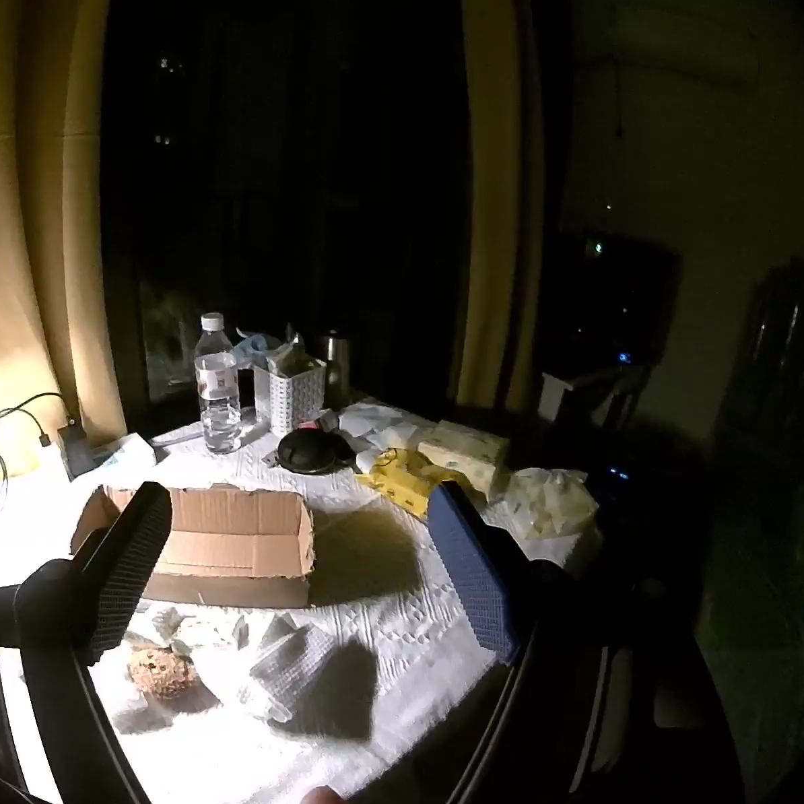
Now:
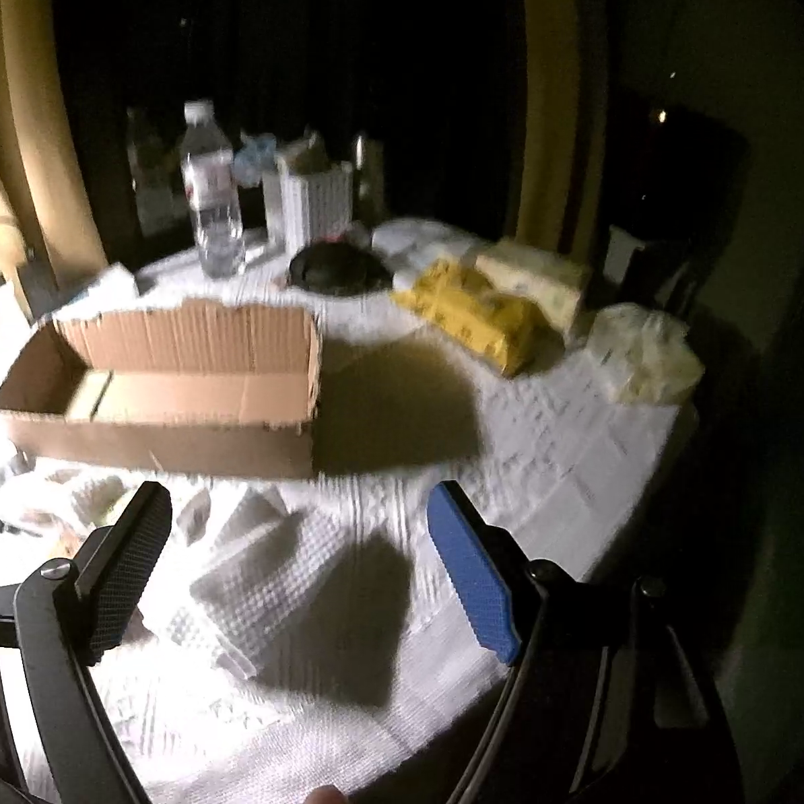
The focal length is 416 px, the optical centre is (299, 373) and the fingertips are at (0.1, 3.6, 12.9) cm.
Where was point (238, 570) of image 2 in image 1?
[274, 660]
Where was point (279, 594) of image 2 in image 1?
[299, 673]
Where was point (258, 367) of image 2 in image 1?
[262, 530]
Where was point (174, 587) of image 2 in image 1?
[237, 672]
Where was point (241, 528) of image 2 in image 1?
[273, 637]
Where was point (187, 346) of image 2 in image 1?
[211, 515]
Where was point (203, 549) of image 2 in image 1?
[251, 650]
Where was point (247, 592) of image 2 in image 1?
[281, 672]
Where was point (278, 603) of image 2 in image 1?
[299, 678]
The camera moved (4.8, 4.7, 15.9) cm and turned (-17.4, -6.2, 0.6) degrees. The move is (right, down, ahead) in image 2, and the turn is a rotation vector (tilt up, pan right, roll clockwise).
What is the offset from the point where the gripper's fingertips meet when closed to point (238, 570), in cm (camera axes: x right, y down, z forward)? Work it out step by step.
Match in image 1: (274, 660)
Lens distortion: noticeable, but triangulation still works here
With the camera's turn undone = (274, 660) rotated by (17.4, 6.2, -0.6) degrees = (322, 502)
Parallax in x = 322 − 238 = 84 px
Pixels from centre = 322 − 299 = 23 px
Depth = (focal length × move right − pixels from centre × move ahead) ÷ parallax = (416 × 4.8 − 23 × 15.9) ÷ 84 = (1996.8 − 365.7) ÷ 84 = 1631.1 ÷ 84 = 19.4 cm
Right of the camera ≈ -3.1 cm
Down from the camera ≈ 10.1 cm
Offset = (right, down, depth) − fingertips = (-3.1, 10.1, 19.4) − (0.1, 3.6, 12.9) = (-3.2, 6.5, 6.5) cm
If I closed now, would that point be between the fingertips? no
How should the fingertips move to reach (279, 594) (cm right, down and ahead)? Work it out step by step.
Match in image 1: (299, 673)
Lens distortion: too large to triangulate
Depth ≈ 19.0 cm
Right of the camera ≈ -1.0 cm
Down from the camera ≈ 11.2 cm
Offset = (right, down, depth) − fingertips = (-1.0, 11.2, 19.0) − (0.1, 3.6, 12.9) = (-1.1, 7.6, 6.1) cm
If I closed now, would that point be between the fingertips? no
